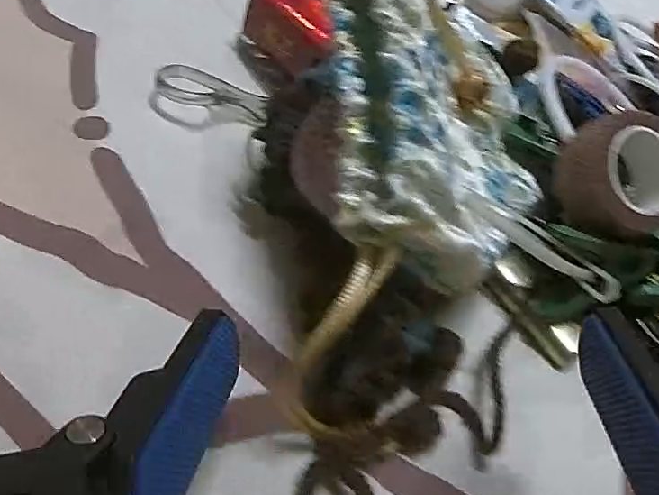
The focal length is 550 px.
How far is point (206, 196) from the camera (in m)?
0.172
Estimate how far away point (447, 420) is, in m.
0.145
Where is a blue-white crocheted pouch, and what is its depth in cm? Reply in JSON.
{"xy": [419, 132], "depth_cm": 12.0}
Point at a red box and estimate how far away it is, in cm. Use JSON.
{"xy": [289, 19], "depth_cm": 21.4}
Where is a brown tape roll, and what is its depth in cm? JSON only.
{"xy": [627, 172], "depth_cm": 17.0}
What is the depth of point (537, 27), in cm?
25.4
